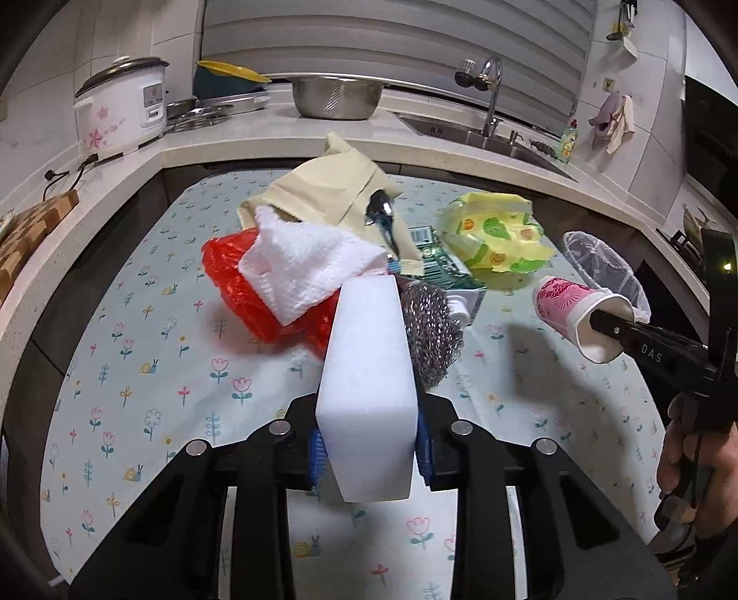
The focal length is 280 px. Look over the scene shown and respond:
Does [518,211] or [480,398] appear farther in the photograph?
[518,211]

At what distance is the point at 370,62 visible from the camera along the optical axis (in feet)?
2.538

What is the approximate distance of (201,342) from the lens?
0.703 ft

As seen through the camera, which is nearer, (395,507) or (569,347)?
(395,507)

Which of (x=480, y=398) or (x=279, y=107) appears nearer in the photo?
(x=480, y=398)

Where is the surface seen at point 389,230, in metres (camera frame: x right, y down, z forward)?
(0.017, -0.060, 0.239)

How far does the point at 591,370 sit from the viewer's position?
0.237 m

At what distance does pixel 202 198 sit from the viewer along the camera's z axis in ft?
1.318

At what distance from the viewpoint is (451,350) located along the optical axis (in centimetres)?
18.3

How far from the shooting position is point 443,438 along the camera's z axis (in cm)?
7.5

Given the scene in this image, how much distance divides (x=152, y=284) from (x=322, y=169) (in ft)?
0.749

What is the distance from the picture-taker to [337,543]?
12.5cm

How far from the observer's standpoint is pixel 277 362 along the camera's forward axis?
0.213 meters

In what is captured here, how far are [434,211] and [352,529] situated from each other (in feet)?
1.384

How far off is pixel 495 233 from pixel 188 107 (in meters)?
0.927

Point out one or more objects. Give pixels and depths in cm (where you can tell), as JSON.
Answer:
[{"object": "white sponge block", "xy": [369, 369], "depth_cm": 9.2}, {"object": "white paper towel", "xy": [304, 267], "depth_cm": 17.2}, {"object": "spoon", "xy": [380, 207], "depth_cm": 23.8}, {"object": "flowered tablecloth", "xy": [152, 350], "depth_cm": 19.8}, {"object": "rice cooker", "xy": [124, 106]}, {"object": "steel bowl", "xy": [336, 96], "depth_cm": 54.2}]

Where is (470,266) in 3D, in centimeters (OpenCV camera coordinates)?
(11.3, -3.8, 30.5)

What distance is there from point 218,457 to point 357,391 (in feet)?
0.159
